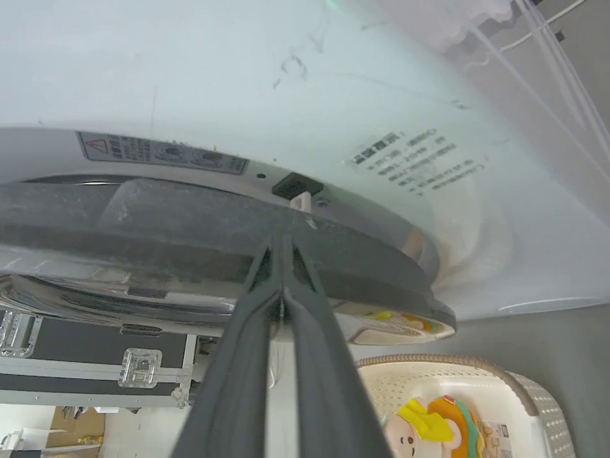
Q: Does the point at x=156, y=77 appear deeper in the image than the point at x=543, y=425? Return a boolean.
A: false
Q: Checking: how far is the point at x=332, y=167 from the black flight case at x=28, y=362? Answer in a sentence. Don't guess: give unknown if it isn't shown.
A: Measured in 3D, the distance from the point at x=332, y=167 to the black flight case at x=28, y=362 is 1.171 meters.
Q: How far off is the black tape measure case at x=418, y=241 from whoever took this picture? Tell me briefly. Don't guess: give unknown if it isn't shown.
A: unknown
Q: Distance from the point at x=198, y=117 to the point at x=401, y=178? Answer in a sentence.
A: Going straight from the point at x=401, y=178 to the point at x=198, y=117 covers 0.083 meters.
